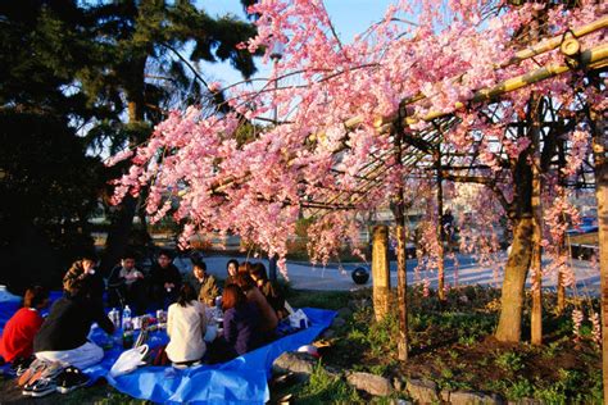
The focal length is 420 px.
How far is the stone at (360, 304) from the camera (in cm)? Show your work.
Opposite edges: (350, 306), (371, 302)
True size across the view ≈ 34.4 cm
Size in pixels = √((371 - 350)² + (306 - 302)²) = 21 px
Depth = focal length × true size / size in pixels = 420 × 34.4 / 21 = 688.0 cm
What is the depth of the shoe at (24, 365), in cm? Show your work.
Opposite edges: (14, 373), (33, 356)
True size across the view ≈ 27.6 cm
Size in pixels = √((33 - 14)² + (373 - 356)²) = 25 px
Depth = focal length × true size / size in pixels = 420 × 27.6 / 25 = 463.7 cm
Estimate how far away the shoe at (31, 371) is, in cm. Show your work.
Opposite edges: (43, 361), (19, 387)
True size across the view ≈ 34.3 cm
Size in pixels = √((43 - 19)² + (387 - 361)²) = 35 px
Depth = focal length × true size / size in pixels = 420 × 34.3 / 35 = 411.6 cm
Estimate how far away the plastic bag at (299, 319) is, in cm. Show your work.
Opposite edges: (288, 318), (308, 318)
True size across the view ≈ 26.7 cm
Size in pixels = 308 - 288 = 20 px
Depth = focal length × true size / size in pixels = 420 × 26.7 / 20 = 560.7 cm
